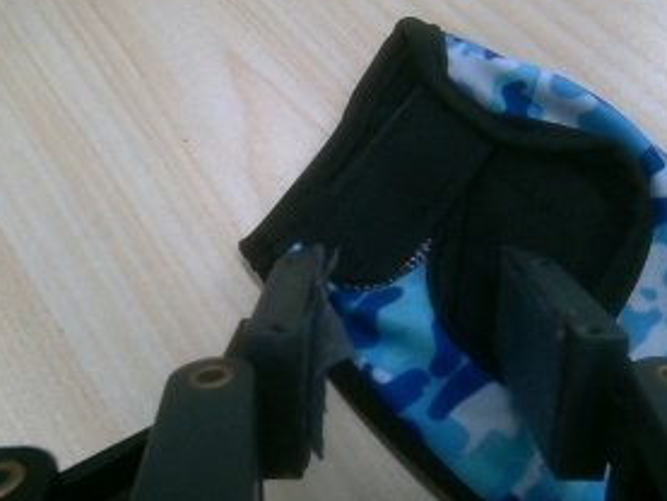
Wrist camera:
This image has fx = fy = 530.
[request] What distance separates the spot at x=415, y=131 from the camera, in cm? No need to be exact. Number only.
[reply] 11
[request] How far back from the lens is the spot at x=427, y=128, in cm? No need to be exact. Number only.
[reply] 11
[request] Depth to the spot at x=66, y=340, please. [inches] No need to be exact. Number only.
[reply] 5
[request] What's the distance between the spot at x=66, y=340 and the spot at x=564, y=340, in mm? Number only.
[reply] 100
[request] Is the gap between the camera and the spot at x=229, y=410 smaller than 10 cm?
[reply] Yep.
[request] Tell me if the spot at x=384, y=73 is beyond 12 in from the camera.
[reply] Nope.
